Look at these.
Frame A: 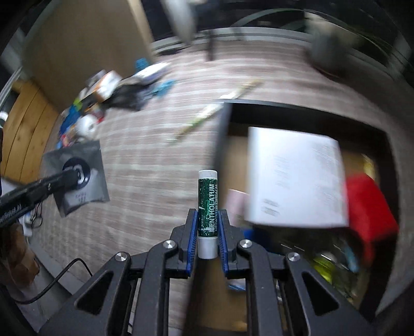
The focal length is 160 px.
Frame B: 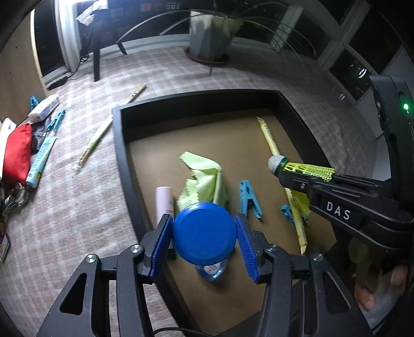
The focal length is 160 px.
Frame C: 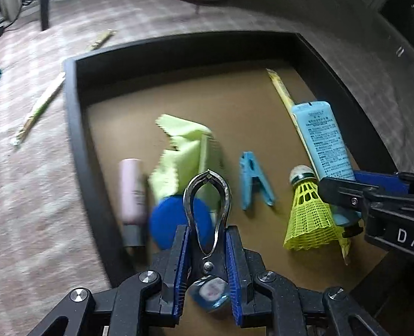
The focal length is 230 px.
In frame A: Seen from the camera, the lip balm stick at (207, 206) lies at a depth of 4.4 in.
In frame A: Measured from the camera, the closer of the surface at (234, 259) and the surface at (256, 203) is the surface at (234, 259).
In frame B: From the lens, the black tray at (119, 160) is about 6.1 in away.
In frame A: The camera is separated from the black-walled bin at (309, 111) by 6.8 in.
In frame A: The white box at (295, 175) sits 6.2 in from the camera.
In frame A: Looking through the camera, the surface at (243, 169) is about 8.5 in away.
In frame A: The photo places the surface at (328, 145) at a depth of 6.4 in.
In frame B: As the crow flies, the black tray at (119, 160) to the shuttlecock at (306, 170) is 8.0 in.
